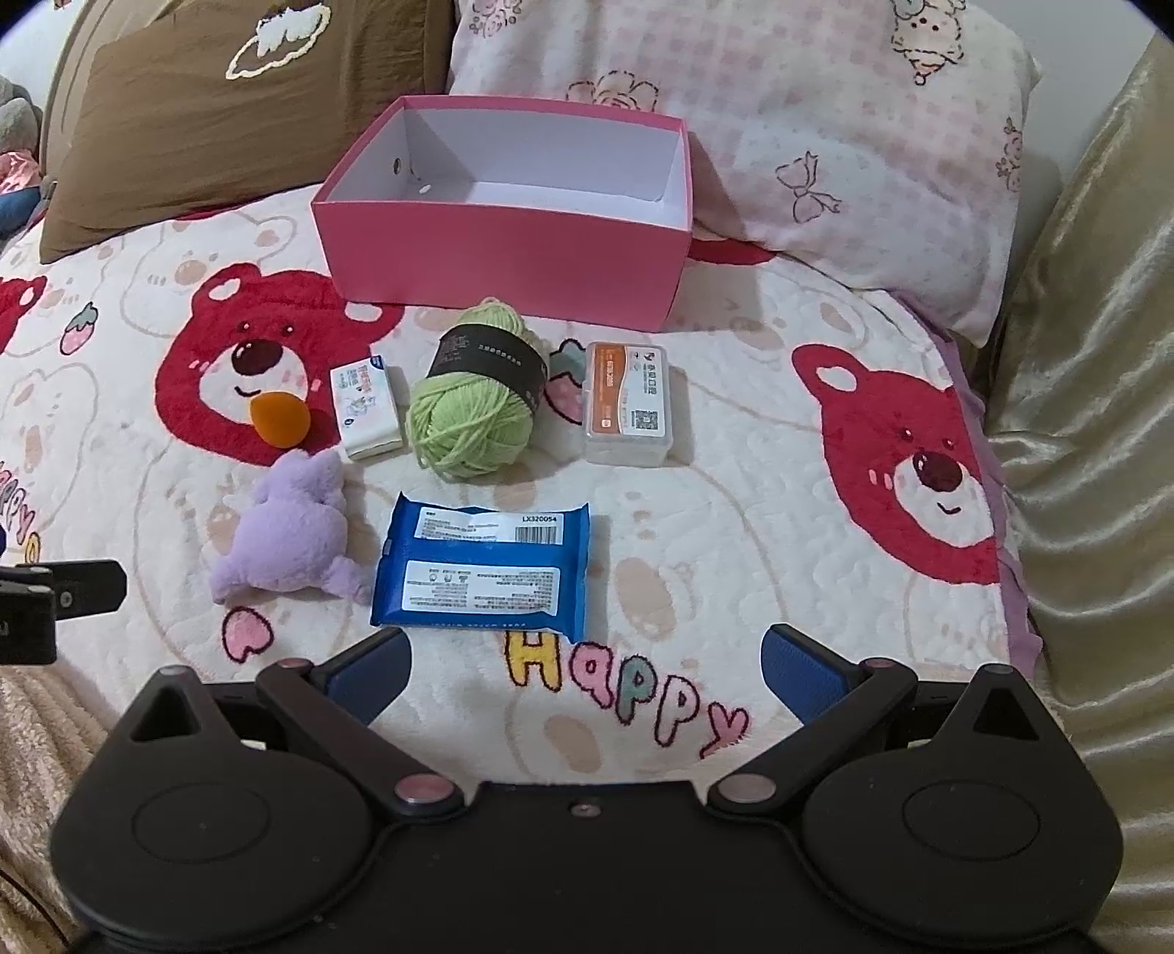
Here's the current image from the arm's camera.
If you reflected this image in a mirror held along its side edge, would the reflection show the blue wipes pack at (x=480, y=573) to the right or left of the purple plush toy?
left
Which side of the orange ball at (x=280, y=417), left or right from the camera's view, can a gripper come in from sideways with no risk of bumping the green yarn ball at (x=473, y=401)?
left
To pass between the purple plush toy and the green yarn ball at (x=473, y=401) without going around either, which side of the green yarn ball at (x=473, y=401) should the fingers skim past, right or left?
left
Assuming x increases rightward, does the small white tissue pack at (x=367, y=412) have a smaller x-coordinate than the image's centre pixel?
yes
